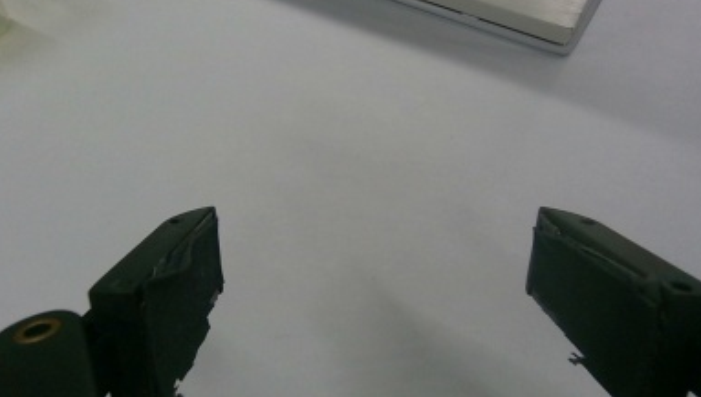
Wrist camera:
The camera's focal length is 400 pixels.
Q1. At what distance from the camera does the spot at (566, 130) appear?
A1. That's 195 mm.

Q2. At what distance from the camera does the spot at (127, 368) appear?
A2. That's 64 mm.

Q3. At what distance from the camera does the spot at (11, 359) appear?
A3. That's 53 mm.

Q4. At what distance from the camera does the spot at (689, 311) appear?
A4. That's 62 mm.

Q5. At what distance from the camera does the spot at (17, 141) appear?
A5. That's 179 mm.

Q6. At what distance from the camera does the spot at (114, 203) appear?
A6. That's 162 mm.

